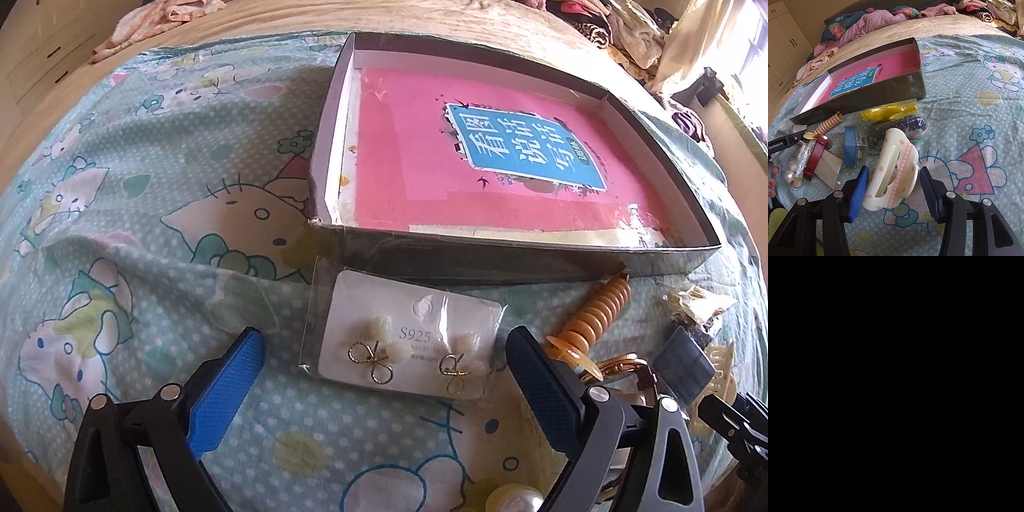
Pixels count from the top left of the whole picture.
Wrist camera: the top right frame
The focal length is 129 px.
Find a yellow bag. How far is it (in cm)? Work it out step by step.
Position in the image: (889, 113)
Endpoints: (861, 118), (918, 106)
Size in the image = √((918 − 861)² + (118 − 106)²) = 58 px
Real size ≈ 6.5 cm
Distance = focal length × real size ÷ size in the image = 129 × 6.5 ÷ 58 = 14.5 cm
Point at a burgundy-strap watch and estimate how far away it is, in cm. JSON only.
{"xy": [817, 154], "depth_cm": 15.5}
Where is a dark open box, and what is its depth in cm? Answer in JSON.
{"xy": [862, 101], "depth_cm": 17.8}
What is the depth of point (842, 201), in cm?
7.0
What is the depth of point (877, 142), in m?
0.142
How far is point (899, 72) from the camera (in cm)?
22.4
